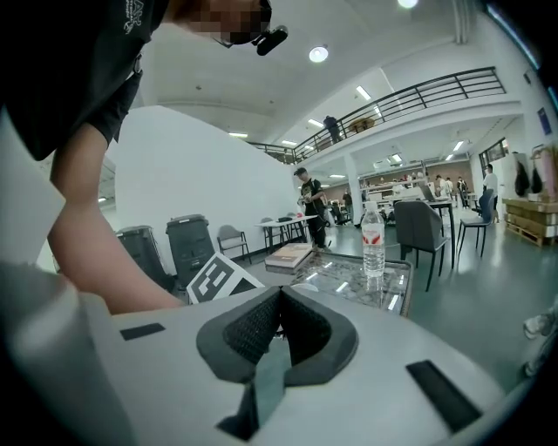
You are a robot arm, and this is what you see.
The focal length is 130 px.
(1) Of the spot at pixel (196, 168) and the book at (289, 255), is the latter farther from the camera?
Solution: No
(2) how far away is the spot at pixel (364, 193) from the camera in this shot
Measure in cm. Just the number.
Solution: 350.5
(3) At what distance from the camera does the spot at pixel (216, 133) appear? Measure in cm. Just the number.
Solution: 231.3
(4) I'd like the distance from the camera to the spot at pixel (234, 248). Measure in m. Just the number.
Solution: 2.530
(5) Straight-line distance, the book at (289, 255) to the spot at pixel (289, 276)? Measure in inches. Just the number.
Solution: 5.2
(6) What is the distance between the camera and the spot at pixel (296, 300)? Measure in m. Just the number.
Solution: 0.082
